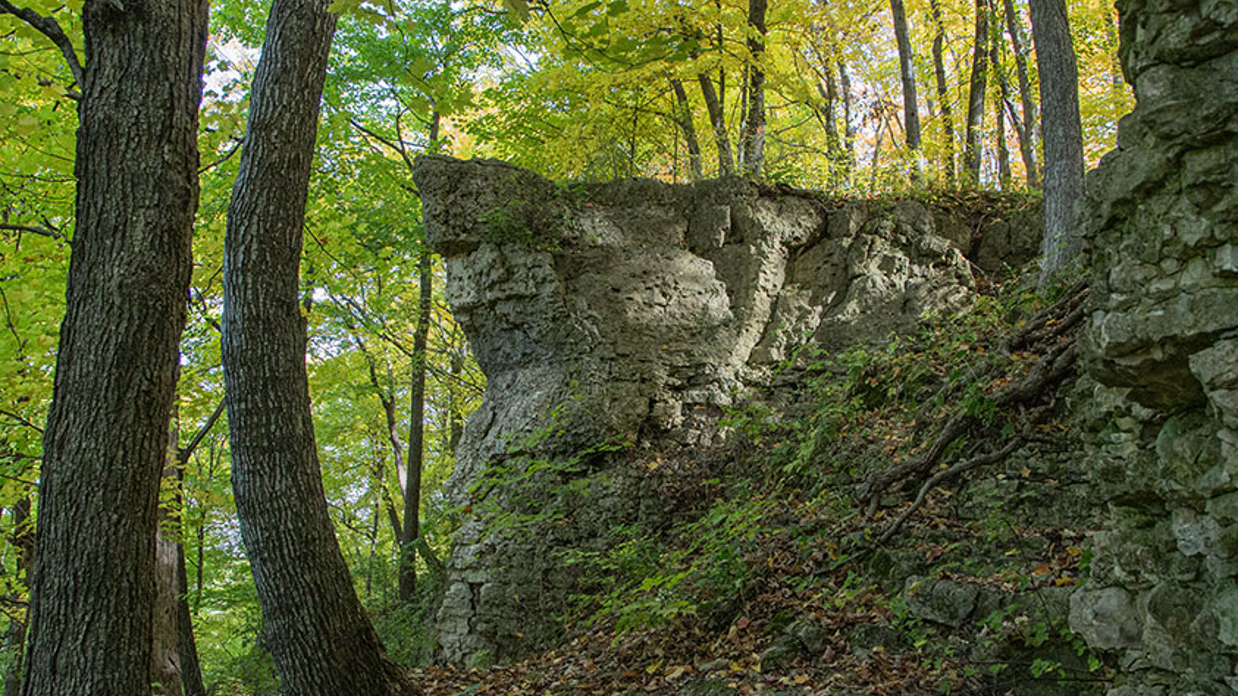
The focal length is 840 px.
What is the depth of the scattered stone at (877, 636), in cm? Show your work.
Endpoints: (848, 639), (904, 636)
Physical span ≈ 34.6 cm
Span in the image = √((904 - 848)² + (639 - 636)²) = 56 px
Depth = focal length × physical span / span in the image = 840 × 34.6 / 56 = 519.0 cm
